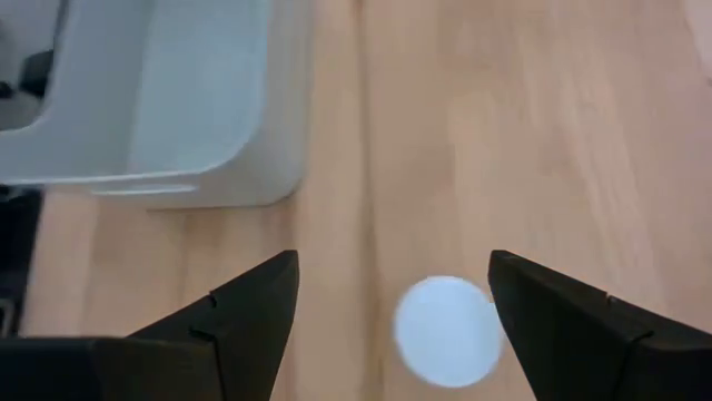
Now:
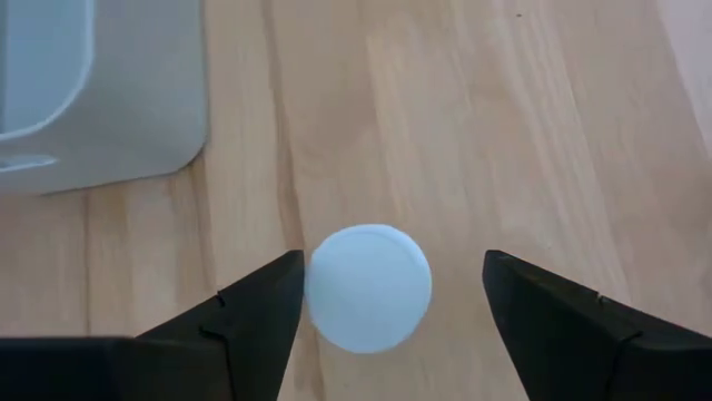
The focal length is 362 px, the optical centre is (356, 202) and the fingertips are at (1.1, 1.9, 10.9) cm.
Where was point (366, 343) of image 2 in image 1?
[448, 375]
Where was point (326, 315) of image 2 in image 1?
[415, 353]
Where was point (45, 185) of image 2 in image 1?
[165, 204]
